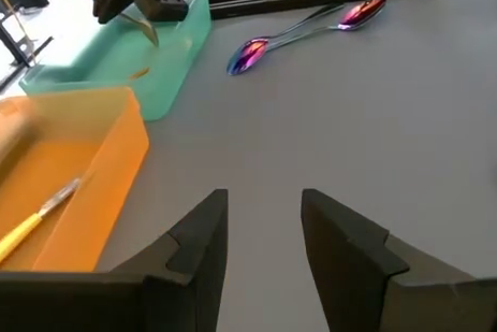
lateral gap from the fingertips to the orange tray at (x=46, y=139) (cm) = left: 23.8
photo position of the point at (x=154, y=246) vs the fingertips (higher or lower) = lower
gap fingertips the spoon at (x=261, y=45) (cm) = 36.9
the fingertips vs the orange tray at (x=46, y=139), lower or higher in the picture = lower
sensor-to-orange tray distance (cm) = 42.4
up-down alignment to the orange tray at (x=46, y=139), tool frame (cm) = down: 8.6
